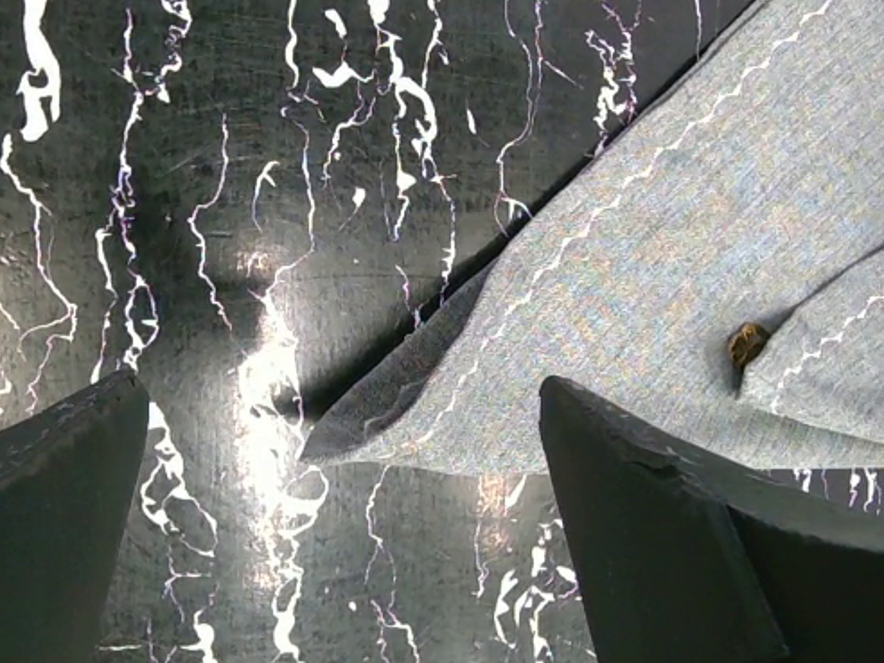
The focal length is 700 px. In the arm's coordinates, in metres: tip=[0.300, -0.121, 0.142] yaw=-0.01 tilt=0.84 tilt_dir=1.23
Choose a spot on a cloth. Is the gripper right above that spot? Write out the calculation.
Cloth: pixel (775, 169)
Going straight down, the gripper lands at: (237, 325)
Error right in the image ≈ 0.271 m
Error up in the image ≈ 0.073 m
Image right, in the arm's axes = (cos(yaw), sin(yaw)) = (cos(-0.01), sin(-0.01)) = (1.000, -0.010)
Image up, in the arm's axes = (-sin(yaw), cos(yaw)) = (0.010, 1.000)
Move = error right × image right + error up × image up = 0.271 × (1.000, -0.010) + 0.073 × (0.010, 1.000) = (0.272, 0.070) m
Target = tip + move = (0.300, -0.121) + (0.272, 0.070) = (0.572, -0.051) m
Distance to move = √(0.272² + 0.070²) = 0.281 m
Lined up (within 0.02 m)? 0.281 ≥ 0.02, so no
